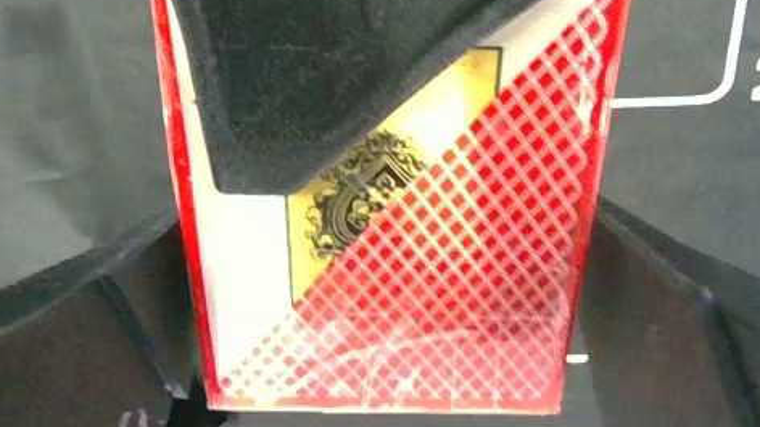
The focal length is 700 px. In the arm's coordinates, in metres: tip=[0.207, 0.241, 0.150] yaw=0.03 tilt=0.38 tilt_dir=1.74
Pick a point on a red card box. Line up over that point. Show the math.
Red card box: at (425, 266)
Spot straight below the gripper: (391, 201)
Gap right in the picture ≈ 0.007 m
Gap up in the picture ≈ 0.011 m, after correcting for the viewing angle (in raw pixels, the point is below the landing spot)
Picture right, in the arm's axes = (cos(yaw), sin(yaw)) = (cos(0.03), sin(0.03)) = (1.000, 0.030)
Picture up, in the arm's axes = (-sin(yaw), cos(yaw)) = (-0.030, 1.000)
Move = gap right * picture right + gap up * picture up = 0.007 * (1.000, 0.030) + 0.011 * (-0.030, 1.000) = (0.007, 0.011) m
Goal = tip + move = (0.207, 0.241) + (0.007, 0.011) = (0.214, 0.252) m
Length of the move = sqrt(0.007^2 + 0.011^2) = 0.013 m
Lined up before moving (within 0.02 m)? 0.013 < 0.02, so yes
